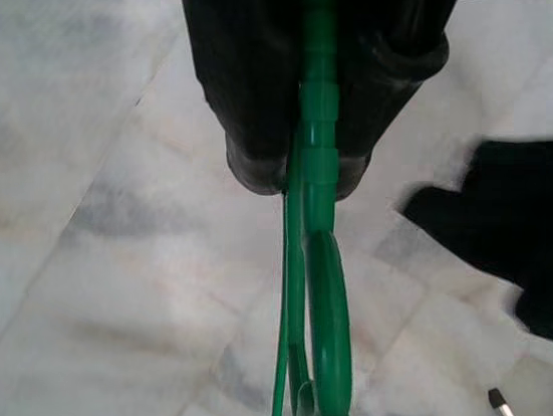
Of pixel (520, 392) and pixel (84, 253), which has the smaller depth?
Pixel (84, 253).
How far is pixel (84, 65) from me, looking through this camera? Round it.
24 in.
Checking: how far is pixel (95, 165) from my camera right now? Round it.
24 in.
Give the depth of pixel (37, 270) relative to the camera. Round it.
25 in.
